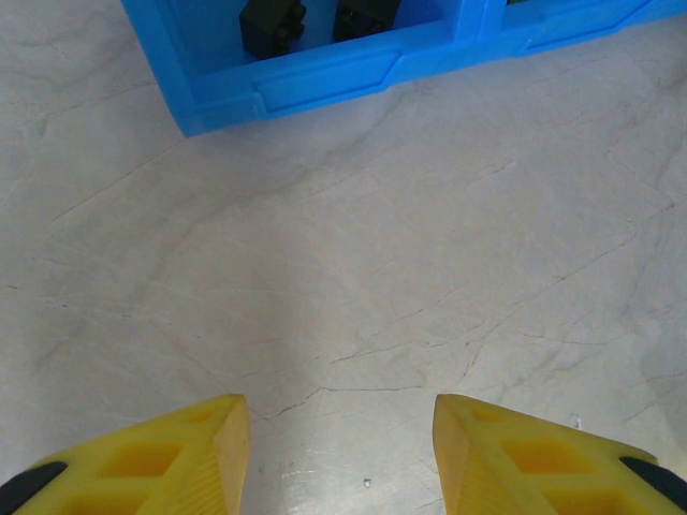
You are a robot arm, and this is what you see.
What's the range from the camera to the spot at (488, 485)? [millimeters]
62mm
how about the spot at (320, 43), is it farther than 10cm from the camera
Yes
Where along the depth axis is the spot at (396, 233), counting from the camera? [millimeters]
254mm
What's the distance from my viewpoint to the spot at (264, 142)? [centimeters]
24.7cm
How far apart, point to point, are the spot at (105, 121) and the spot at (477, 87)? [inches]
8.8in
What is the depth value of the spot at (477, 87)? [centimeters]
26.8cm
